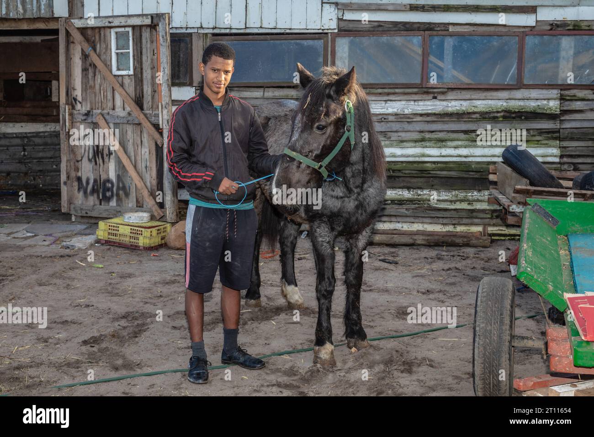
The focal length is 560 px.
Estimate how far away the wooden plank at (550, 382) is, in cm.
326.8
